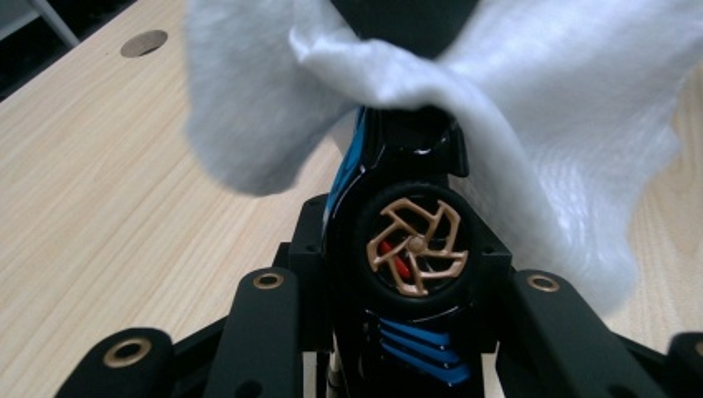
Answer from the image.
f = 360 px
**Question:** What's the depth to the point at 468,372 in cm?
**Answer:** 8 centimeters

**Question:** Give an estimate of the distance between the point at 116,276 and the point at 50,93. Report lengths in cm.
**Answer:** 24 centimeters

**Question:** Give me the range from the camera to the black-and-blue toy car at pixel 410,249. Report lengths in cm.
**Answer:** 7 centimeters

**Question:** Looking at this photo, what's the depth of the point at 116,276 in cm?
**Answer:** 21 centimeters

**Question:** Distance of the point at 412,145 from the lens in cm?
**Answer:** 8 centimeters

